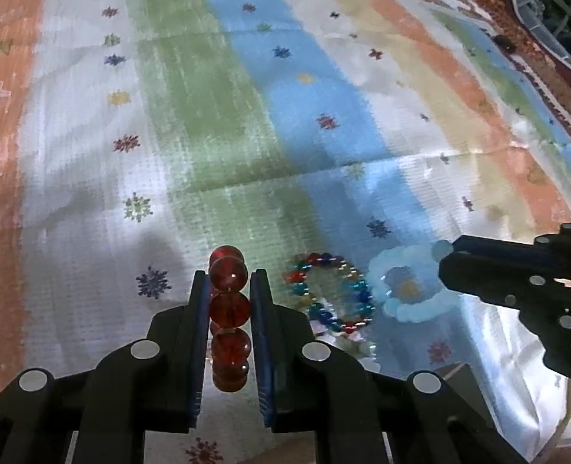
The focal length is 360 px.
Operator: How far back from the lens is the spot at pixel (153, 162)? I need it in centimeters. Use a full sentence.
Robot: The estimated depth of the spot at pixel (153, 162) from the camera is 26.7 centimeters.
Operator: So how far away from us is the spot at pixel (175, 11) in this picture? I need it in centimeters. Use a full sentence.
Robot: The range from the camera to the spot at pixel (175, 11) is 37.8 centimeters.
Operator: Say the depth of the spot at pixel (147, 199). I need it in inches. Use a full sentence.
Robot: From the lens, the spot at pixel (147, 199) is about 9.9 inches away.
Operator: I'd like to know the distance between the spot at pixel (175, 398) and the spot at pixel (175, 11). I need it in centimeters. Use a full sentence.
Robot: The distance of the spot at pixel (175, 398) from the spot at pixel (175, 11) is about 45.3 centimeters.
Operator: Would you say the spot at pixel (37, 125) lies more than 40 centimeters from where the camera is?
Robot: No
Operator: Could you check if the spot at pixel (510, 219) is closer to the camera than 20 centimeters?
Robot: No
